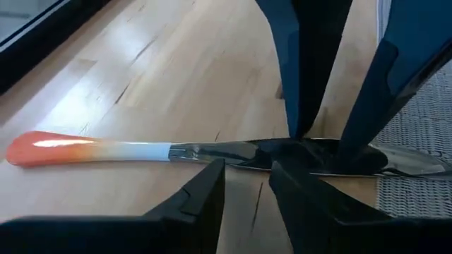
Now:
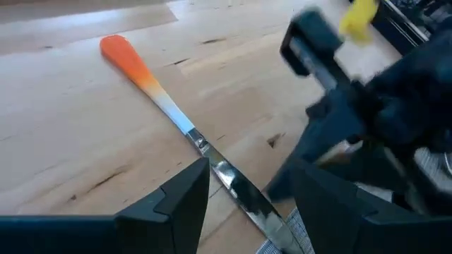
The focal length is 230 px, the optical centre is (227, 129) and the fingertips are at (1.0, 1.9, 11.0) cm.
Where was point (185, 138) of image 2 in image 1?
[172, 163]
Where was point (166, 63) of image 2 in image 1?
[104, 112]
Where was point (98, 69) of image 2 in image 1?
[29, 182]
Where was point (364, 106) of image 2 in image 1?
out of view
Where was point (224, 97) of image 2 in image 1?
[191, 92]
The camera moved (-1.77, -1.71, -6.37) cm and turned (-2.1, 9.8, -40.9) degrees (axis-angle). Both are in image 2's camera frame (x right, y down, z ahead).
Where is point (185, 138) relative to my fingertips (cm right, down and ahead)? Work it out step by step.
In image 1: (172, 163)
Lens distortion: small
With the camera's turn undone = (172, 163) rotated by (2.1, -9.8, 40.9) degrees = (125, 96)
Parallax in x = 125 - 185 = -60 px
Pixels from centre = 125 - 227 = -102 px
Depth = (focal length * move right - pixels from centre * move ahead) / parallax = (230 * (-1.77) - (-102) * (-6.37)) / (-60) = (-407.1 - 649.74) / (-60) = -1056.84 / (-60) = 17.6 cm
Right of the camera = (x - centre x) * depth / focal length = (185 - 227) * 17.6 / 230 = -3.2 cm
Down from the camera = (y - centre y) * depth / focal length = (138 - 129) * 17.6 / 230 = 0.7 cm
Offset = (right, down, depth) - fingertips = (-3.2, 0.7, 17.6) - (1.0, 1.9, 11.0) = (-4.2, -1.2, 6.6) cm
Between the fingers? no
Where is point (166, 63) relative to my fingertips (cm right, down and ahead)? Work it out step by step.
In image 1: (104, 112)
Lens distortion: small
With the camera's turn undone = (104, 112) rotated by (2.1, -9.8, 40.9) degrees = (101, 2)
Parallax in x = 101 - 166 = -65 px
Pixels from centre = 101 - 227 = -126 px
Depth = (focal length * move right - pixels from centre * move ahead) / parallax = (230 * (-1.77) - (-126) * (-6.37)) / (-65) = (-407.1 - 802.62) / (-65) = -1209.72 / (-65) = 18.6 cm
Right of the camera = (x - centre x) * depth / focal length = (166 - 227) * 18.6 / 230 = -4.9 cm
Down from the camera = (y - centre y) * depth / focal length = (63 - 129) * 18.6 / 230 = -5.3 cm
Offset = (right, down, depth) - fingertips = (-4.9, -5.3, 18.6) - (1.0, 1.9, 11.0) = (-5.9, -7.2, 7.6) cm
Between the fingers? no
